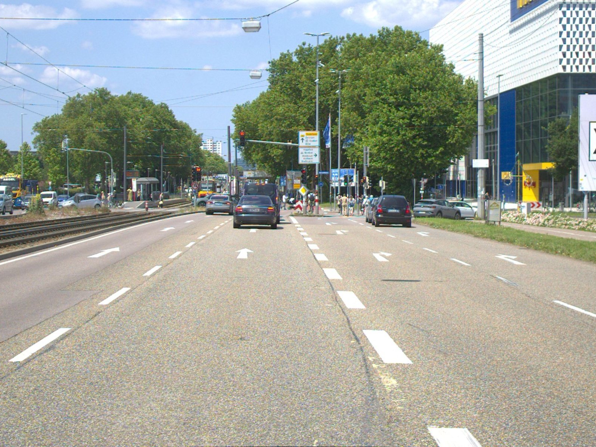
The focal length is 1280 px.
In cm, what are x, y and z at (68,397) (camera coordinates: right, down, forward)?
(-167, 126, 931)

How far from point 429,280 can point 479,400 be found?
13.3 meters

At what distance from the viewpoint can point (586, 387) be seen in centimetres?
1025

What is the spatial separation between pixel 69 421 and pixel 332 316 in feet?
25.0

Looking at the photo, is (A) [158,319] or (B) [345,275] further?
(B) [345,275]

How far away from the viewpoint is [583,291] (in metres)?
21.4

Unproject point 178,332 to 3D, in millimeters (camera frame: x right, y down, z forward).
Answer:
(-1294, 1173, 13780)

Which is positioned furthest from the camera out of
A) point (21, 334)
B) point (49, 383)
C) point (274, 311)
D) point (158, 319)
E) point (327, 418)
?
point (274, 311)

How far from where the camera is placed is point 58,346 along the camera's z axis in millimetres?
12495

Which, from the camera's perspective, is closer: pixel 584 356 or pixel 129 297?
pixel 584 356

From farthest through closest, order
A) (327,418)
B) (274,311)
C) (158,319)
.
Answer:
(274,311)
(158,319)
(327,418)

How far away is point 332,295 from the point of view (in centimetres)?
1910

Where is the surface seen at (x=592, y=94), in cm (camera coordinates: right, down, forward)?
(1294, -562, 5620)

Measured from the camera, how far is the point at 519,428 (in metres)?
8.32

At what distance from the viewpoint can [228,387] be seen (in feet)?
32.7

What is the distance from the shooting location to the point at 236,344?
1271 cm

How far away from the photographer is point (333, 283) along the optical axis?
2157cm

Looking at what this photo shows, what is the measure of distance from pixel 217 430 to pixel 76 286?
40.0 ft

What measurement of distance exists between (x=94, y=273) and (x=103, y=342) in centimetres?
1028

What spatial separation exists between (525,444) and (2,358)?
544cm

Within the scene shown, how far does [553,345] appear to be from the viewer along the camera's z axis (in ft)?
43.5

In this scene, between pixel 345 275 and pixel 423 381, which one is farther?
pixel 345 275

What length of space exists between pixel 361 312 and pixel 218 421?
8069 millimetres
